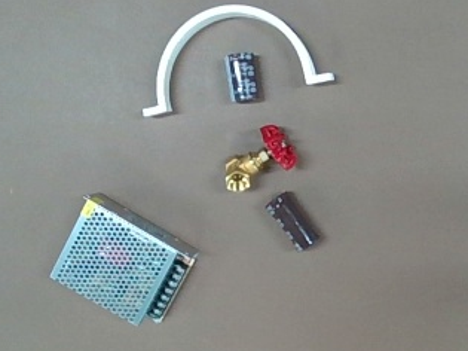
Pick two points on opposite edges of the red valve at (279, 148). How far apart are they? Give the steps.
Real size ≈ 5.1 cm
Opposite edges: (265, 125), (292, 167)
Size in pixels = √((292 − 265)² + (167 − 125)²) = 50 px
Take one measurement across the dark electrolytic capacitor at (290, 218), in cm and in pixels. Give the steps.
Real size ≈ 6.5 cm
Opposite edges: (275, 196), (311, 246)
Size in pixels = √((311 − 275)² + (246 − 196)²) = 62 px
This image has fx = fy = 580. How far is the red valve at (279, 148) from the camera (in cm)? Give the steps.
Depth = focal length × real size / size in pixels = 580 × 5.1 / 50 = 59.2 cm
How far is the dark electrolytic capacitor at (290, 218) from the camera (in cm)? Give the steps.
Depth = focal length × real size / size in pixels = 580 × 6.5 / 62 = 60.8 cm
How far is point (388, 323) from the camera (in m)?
0.648
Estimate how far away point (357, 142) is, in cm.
61.2
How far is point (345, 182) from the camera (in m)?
0.621
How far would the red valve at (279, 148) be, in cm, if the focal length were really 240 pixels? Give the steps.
Depth = focal length × real size / size in pixels = 240 × 5.1 / 50 = 24.5 cm
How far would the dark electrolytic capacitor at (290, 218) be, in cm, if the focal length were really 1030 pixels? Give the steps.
Depth = focal length × real size / size in pixels = 1030 × 6.5 / 62 = 108.0 cm
